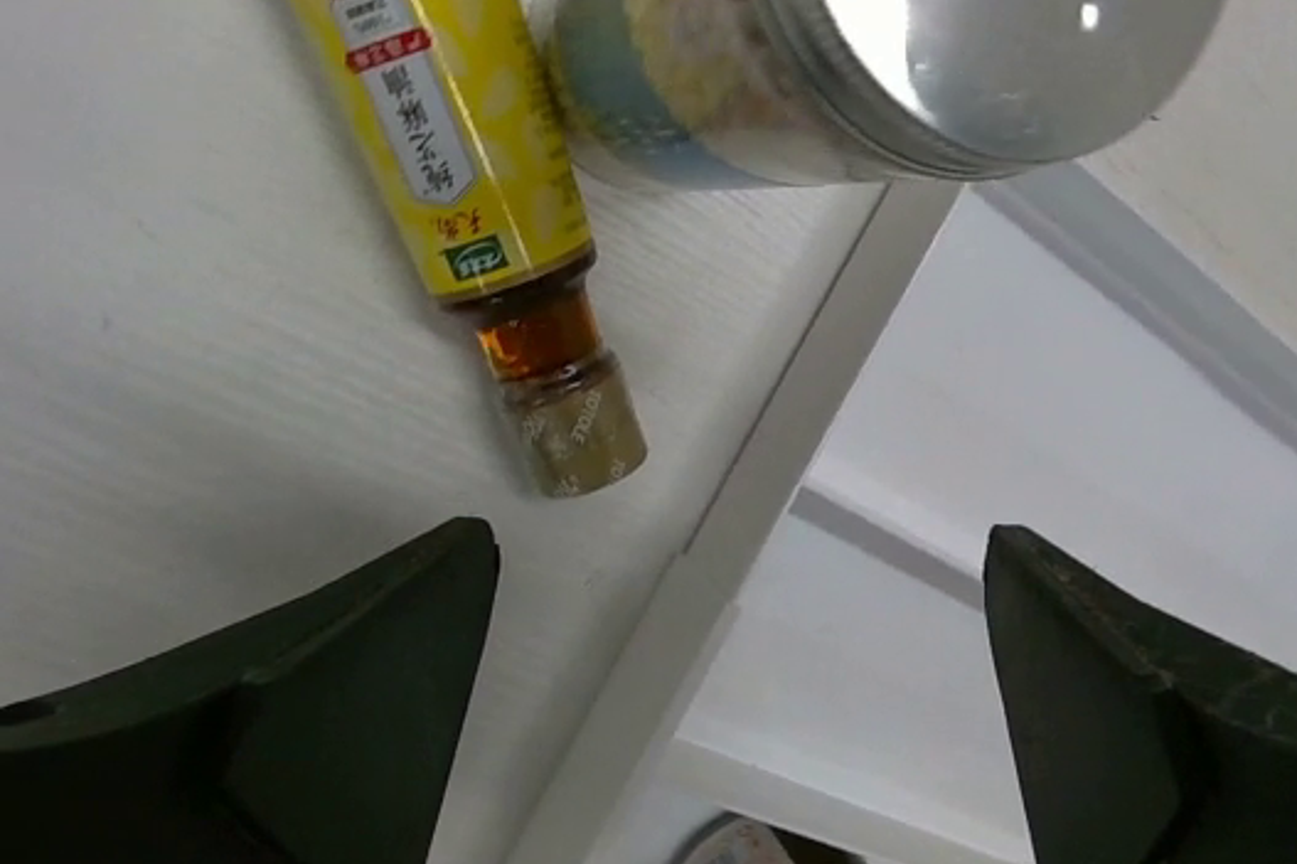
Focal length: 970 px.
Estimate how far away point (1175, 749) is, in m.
0.077
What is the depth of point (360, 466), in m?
0.223
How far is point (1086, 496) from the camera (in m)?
0.305
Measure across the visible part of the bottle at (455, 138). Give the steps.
Actual span: about 3.7 cm
Edges: (378, 176), (546, 96)
Span in pixels = sqrt((546 - 378)^2 + (176 - 96)^2) = 186 px
